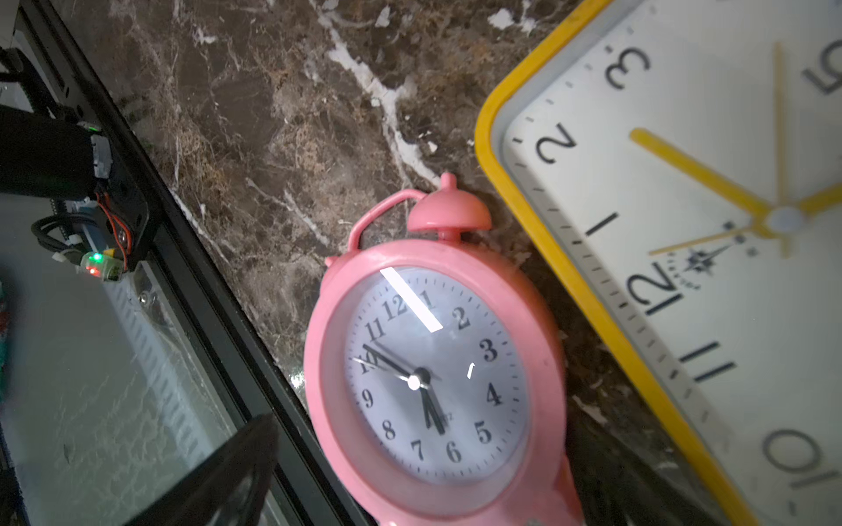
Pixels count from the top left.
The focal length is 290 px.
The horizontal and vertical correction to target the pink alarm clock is 0.5 cm right and 0.2 cm up.
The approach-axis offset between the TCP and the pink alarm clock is 2.1 cm.
